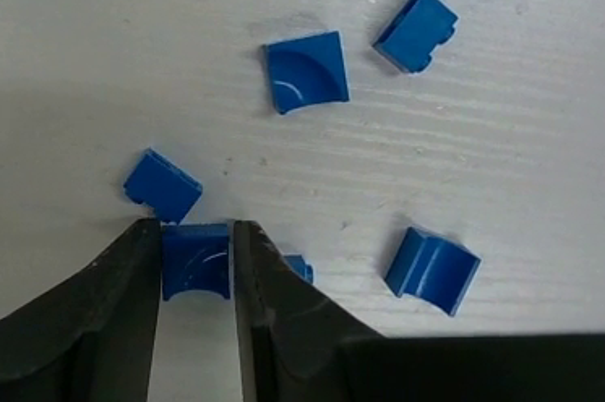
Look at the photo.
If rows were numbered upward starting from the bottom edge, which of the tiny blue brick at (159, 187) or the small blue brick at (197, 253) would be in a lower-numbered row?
The small blue brick.

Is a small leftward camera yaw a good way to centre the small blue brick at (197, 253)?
Yes.

